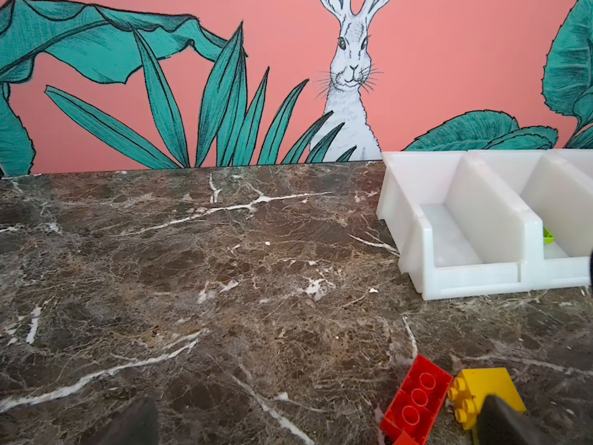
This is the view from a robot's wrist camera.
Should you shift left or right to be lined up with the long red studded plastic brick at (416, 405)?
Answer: The long red studded plastic brick at (416, 405)? right.
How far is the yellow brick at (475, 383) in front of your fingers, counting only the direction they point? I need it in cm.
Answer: The yellow brick at (475, 383): 11.7 cm.
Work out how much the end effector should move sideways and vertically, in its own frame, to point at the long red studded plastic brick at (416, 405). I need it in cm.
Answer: It's 7.7 cm right and 13.7 cm down in the gripper's frame.
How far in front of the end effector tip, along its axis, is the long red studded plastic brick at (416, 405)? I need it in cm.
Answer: 10.2 cm more.
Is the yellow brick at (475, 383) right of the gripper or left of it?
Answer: Going by the photo, right.
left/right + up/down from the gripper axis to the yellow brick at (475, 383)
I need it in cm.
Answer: The alignment correction needed for the yellow brick at (475, 383) in gripper coordinates is 12.6 cm right and 13.3 cm down.
